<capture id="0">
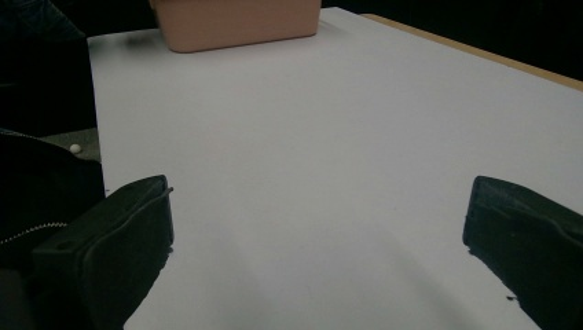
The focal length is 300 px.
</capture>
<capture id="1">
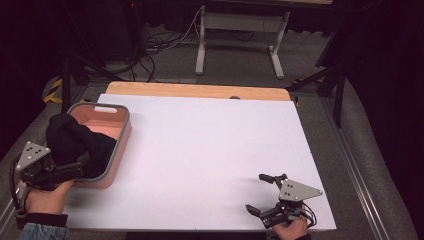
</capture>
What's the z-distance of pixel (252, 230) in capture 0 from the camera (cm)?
19.3 cm
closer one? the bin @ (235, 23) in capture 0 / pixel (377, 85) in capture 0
Pixel (377, 85) in capture 0
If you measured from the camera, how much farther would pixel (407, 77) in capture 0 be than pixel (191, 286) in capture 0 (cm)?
22.9 cm
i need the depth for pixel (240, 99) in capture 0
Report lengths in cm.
33.2 cm
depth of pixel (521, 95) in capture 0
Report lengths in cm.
35.8 cm
